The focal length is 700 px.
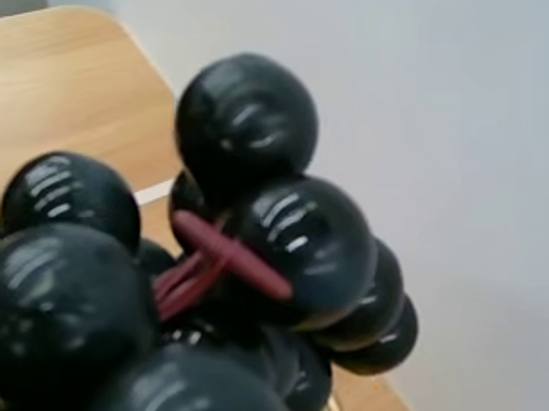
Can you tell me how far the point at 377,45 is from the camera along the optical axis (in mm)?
401

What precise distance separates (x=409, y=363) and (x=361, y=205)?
112mm

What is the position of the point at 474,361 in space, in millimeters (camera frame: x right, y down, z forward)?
(119, 94, 417)

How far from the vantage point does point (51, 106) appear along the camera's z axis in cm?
56.8

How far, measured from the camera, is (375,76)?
0.410 metres

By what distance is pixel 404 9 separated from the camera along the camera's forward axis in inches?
14.85

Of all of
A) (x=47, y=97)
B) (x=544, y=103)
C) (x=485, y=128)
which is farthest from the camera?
(x=47, y=97)

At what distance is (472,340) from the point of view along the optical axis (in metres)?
0.413

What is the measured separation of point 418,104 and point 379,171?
0.186 ft

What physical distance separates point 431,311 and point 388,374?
0.080m

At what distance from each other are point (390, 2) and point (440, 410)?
0.850 ft

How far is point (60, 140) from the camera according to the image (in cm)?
54.7

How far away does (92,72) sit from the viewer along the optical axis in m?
0.604

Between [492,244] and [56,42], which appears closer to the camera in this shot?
[492,244]

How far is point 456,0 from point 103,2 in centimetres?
41.7

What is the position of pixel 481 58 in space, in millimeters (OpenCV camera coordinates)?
(100, -71, 348)

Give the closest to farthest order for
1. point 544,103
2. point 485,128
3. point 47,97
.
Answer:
point 544,103, point 485,128, point 47,97

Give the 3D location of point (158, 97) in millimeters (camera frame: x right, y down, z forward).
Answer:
(-101, -93, 607)

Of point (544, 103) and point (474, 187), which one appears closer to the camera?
point (544, 103)

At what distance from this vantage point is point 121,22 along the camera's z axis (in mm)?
655

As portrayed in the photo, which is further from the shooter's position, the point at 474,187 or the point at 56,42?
the point at 56,42

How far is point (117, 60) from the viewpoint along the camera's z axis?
0.622 meters

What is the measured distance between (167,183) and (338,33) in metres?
0.196
